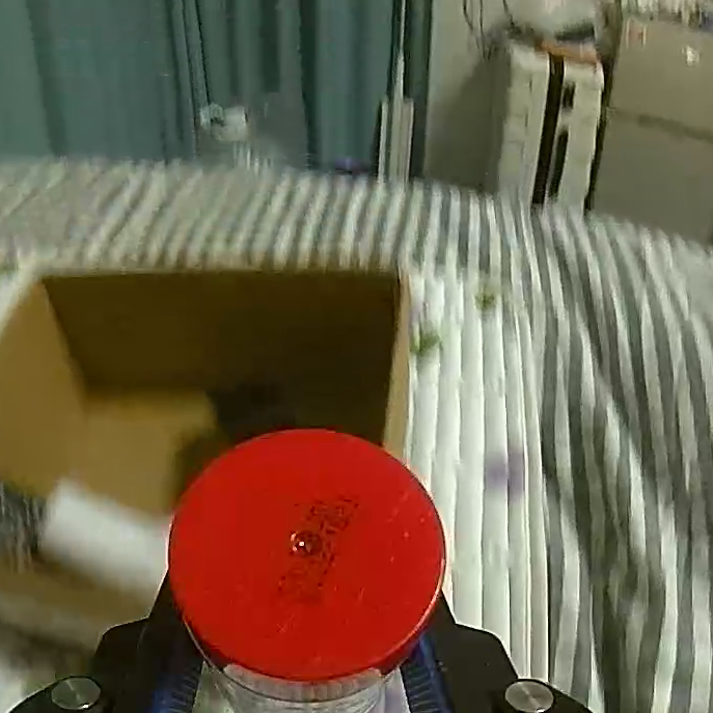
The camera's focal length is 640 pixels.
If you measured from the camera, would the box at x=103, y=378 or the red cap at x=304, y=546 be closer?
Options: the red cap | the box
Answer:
the red cap
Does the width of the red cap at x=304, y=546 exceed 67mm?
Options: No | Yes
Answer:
No
